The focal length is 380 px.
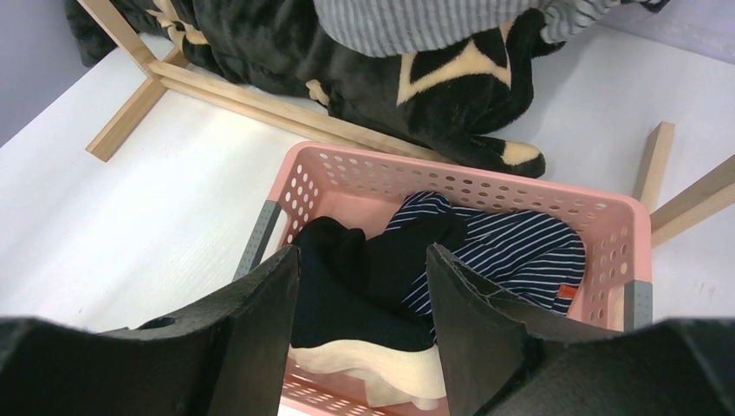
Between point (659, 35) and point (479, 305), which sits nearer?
point (479, 305)

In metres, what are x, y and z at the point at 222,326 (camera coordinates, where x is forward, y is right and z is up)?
(0.071, -0.027, -0.022)

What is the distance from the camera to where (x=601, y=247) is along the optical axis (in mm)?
314

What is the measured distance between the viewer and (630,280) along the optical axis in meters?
0.260

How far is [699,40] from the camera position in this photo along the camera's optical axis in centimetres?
41.4

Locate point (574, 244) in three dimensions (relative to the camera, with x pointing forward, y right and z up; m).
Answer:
(0.313, 0.175, -0.030)

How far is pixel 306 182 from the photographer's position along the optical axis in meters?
0.367

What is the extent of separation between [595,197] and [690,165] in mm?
172

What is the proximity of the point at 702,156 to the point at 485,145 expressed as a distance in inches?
9.09

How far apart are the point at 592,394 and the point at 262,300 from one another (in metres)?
0.073

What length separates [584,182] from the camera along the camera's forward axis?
378mm

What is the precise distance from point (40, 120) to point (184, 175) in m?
0.270

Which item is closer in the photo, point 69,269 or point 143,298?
point 143,298

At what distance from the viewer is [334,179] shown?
1.269 feet

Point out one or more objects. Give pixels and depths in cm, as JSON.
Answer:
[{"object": "basket", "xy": [407, 169], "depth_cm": 33.0}]

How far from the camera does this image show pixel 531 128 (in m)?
0.413

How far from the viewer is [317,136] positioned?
425mm

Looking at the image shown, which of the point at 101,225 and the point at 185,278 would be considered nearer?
the point at 185,278
